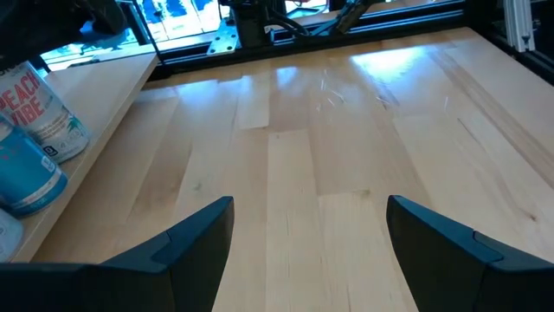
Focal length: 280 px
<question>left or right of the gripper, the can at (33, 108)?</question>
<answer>Left, that's it.</answer>
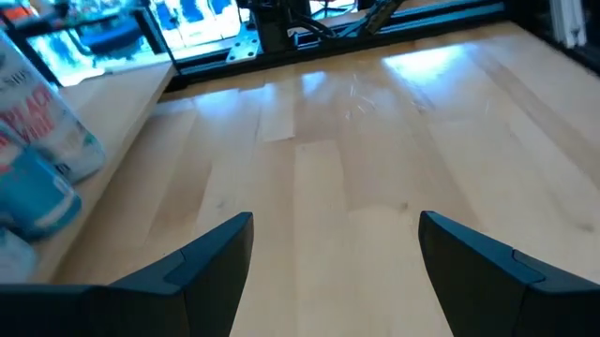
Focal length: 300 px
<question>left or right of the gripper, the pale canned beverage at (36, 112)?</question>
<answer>Left, that's it.</answer>
